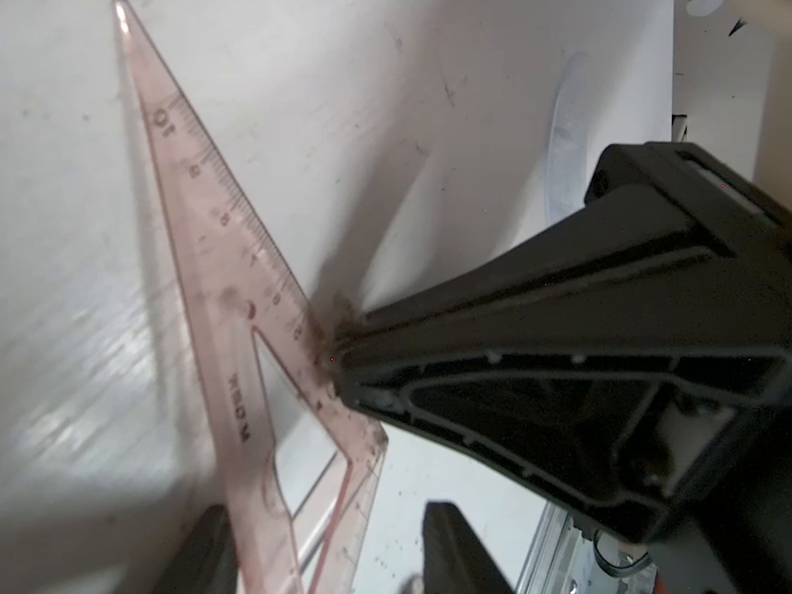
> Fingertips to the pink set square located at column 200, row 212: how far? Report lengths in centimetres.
approx. 6.1 centimeters
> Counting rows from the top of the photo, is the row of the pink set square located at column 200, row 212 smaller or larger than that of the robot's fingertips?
smaller
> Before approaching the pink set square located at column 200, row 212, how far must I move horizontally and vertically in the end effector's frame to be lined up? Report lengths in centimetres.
left 2.4 centimeters, then up 5.4 centimeters
